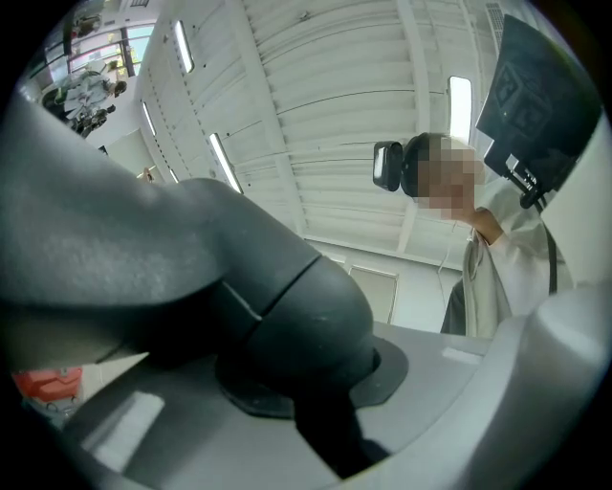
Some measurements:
I'd like to know which is nearer the camera: the surface at <203, 165> or the surface at <304, 201>.
Answer: the surface at <304, 201>
Let me know whether the surface at <377, 209> is farther from the camera than 3ft.
Answer: yes
Check whether the distance from the camera to the surface at <290, 151> is below 2ft.
Answer: no
How far back from the lens is the surface at <264, 117>?
Answer: 4.7ft
The surface at <275, 185> is how far from the camera?
Answer: 8.1ft
What's the range from the camera to the surface at <242, 169>?
Answer: 8.4ft
